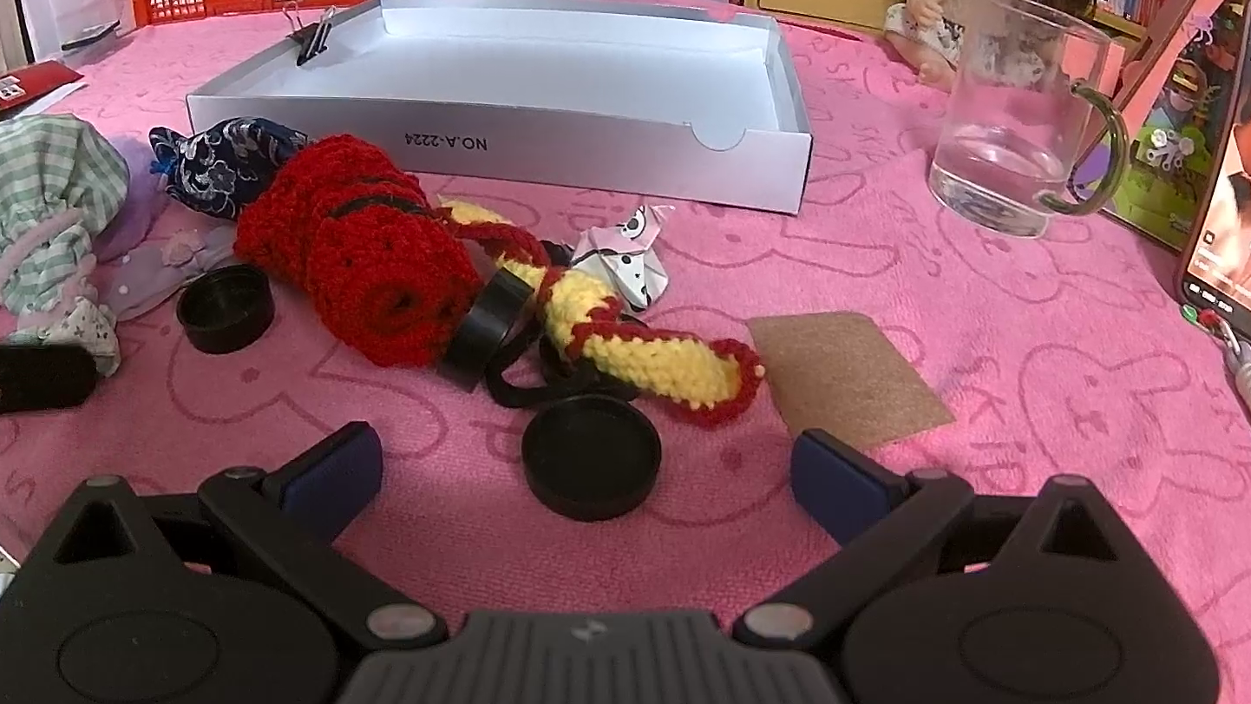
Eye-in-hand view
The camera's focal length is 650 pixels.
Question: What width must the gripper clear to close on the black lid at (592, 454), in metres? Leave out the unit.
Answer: 0.03

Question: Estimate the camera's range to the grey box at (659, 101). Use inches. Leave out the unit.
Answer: 14

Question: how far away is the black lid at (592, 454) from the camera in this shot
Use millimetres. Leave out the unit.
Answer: 153

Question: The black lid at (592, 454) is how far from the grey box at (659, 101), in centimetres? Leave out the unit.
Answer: 24

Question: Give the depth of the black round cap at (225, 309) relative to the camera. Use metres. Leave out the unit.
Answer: 0.19

